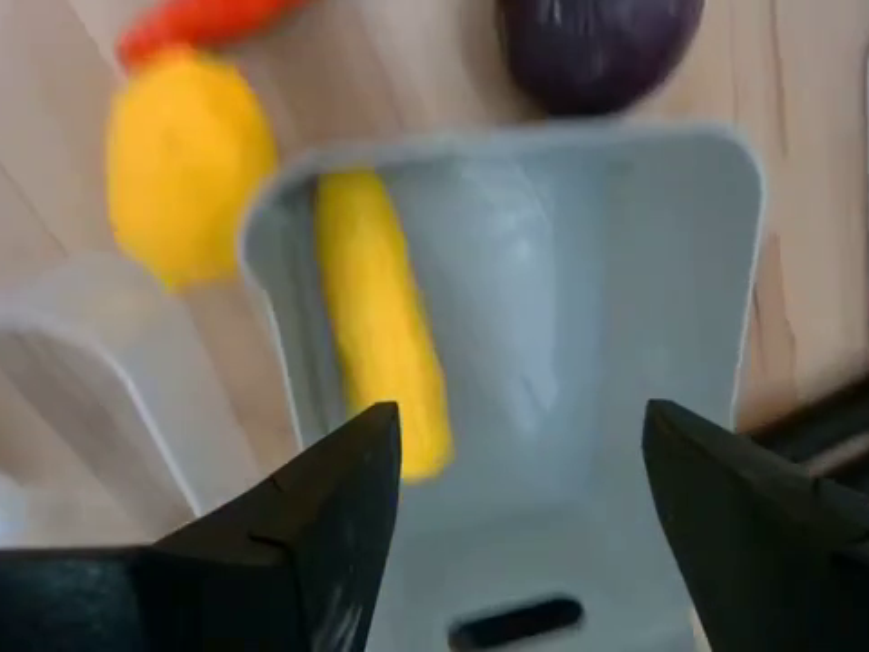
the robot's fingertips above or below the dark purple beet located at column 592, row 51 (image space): Below.
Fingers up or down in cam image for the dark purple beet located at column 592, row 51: Up.
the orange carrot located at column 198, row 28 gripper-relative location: Left: 9 cm; up: 8 cm; forward: 9 cm.
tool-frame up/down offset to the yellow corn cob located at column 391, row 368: Down: 3 cm.
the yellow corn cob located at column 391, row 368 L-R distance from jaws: Left: 4 cm.
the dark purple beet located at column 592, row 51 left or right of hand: Right.
